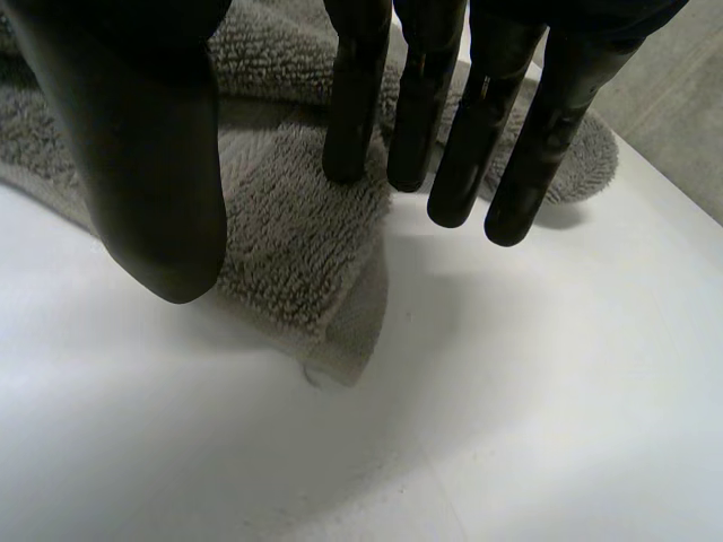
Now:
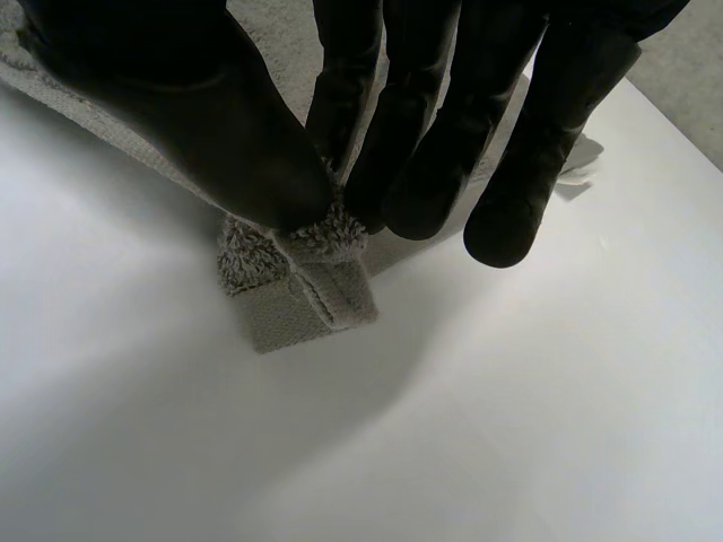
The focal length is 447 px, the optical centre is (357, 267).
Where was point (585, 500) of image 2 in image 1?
out of view
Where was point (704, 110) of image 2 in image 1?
out of view
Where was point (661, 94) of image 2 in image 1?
out of view
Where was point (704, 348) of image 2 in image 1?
out of view
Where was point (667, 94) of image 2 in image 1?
out of view
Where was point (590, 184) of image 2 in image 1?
out of view
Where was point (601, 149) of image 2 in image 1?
out of view
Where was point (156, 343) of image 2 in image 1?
out of view
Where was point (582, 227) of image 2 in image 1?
out of view
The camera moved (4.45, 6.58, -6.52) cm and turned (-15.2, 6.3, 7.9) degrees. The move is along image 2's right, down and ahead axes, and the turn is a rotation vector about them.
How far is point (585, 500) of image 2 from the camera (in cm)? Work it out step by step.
In image 1: out of view, so can't triangulate
Depth ≈ 17.4 cm
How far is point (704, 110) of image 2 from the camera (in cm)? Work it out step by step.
In image 1: out of view, so can't triangulate
Depth ≈ 51.4 cm
